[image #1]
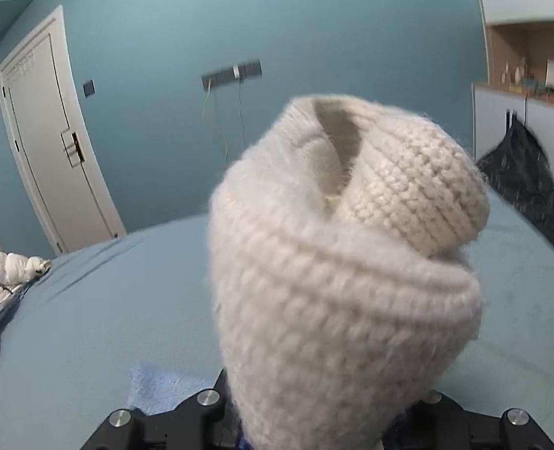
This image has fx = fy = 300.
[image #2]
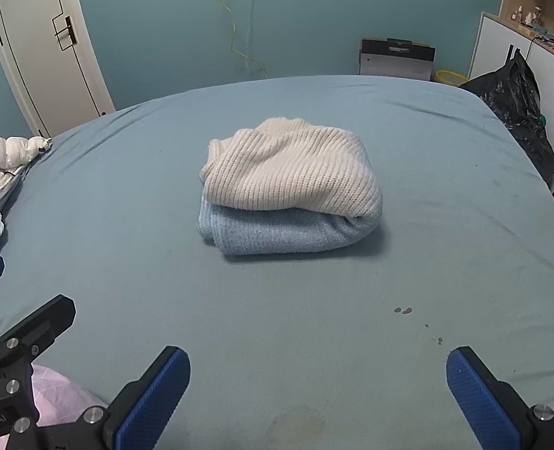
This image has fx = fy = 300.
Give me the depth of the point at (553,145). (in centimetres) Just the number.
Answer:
92.3
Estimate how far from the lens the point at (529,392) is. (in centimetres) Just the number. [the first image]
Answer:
19.8
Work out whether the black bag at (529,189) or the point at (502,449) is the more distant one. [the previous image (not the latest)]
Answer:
black bag at (529,189)
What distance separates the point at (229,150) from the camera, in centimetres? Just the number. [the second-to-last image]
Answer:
200.0
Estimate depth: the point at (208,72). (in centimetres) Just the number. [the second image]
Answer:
180.6
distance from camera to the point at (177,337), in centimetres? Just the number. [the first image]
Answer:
43.3
